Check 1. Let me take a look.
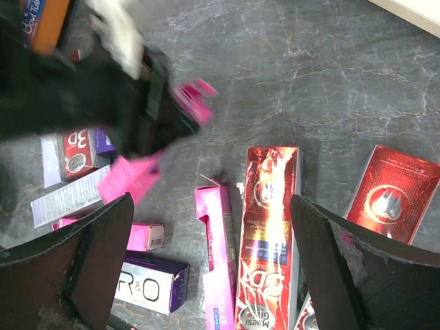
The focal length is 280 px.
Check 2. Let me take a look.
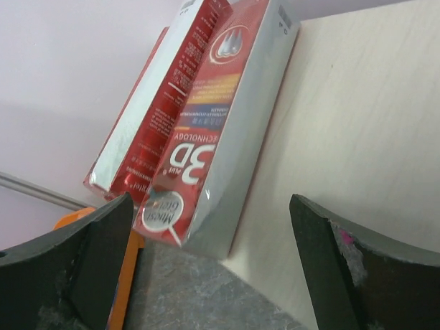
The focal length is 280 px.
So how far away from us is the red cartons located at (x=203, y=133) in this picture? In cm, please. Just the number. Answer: 18.2
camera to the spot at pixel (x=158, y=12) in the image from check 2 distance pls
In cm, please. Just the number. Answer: 35.9
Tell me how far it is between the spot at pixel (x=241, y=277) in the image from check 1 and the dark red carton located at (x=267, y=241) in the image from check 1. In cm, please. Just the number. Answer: 4.8
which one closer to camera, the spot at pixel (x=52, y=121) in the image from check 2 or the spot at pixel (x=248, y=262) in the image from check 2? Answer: spot at pixel (x=248, y=262) in the image from check 2
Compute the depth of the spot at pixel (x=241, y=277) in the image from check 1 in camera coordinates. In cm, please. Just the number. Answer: 29.7
